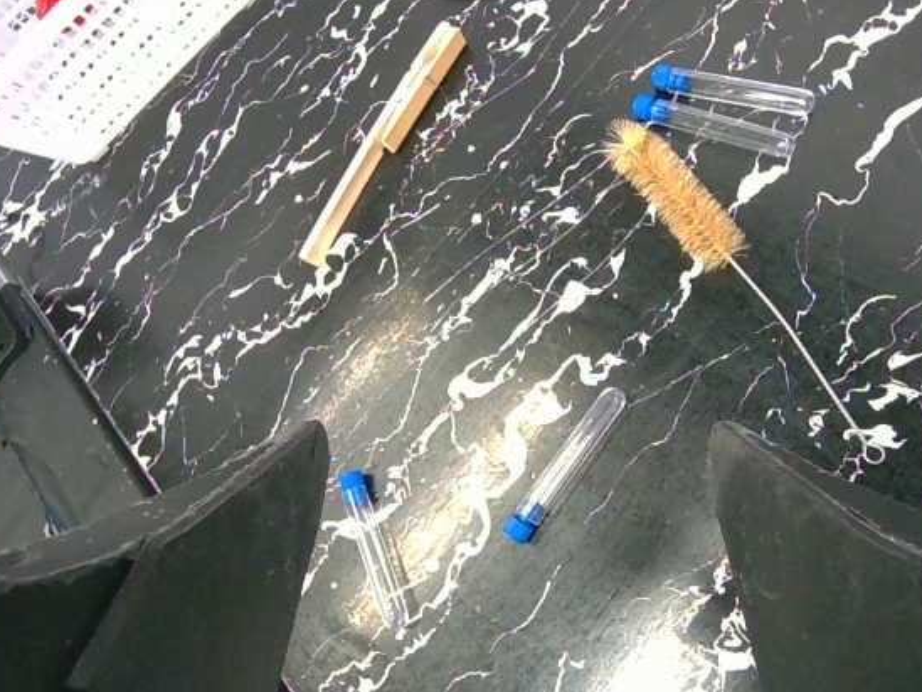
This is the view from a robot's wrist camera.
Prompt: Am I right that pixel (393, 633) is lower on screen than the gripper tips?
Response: Yes.

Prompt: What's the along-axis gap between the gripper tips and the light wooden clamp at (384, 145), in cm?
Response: 28.5 cm ahead.

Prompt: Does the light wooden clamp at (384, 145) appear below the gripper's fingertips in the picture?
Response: No.

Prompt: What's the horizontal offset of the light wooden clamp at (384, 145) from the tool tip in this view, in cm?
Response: For the light wooden clamp at (384, 145): 8.4 cm to the left.

